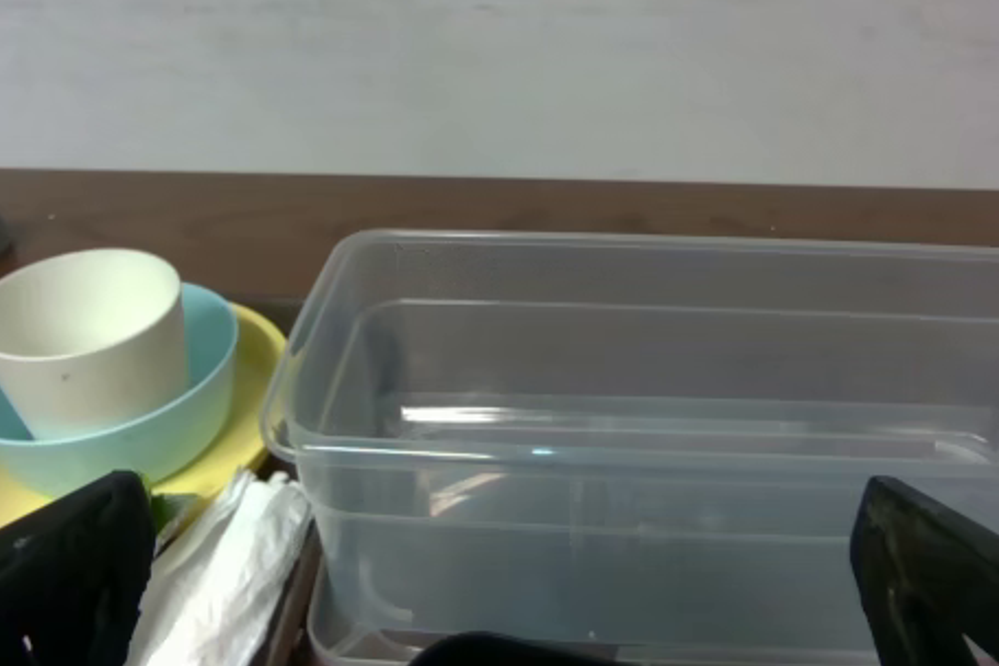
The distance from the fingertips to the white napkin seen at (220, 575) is twenty centimetres.
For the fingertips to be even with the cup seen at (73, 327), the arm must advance nineteen centimetres.
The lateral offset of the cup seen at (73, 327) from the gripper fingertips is eighteen centimetres left.
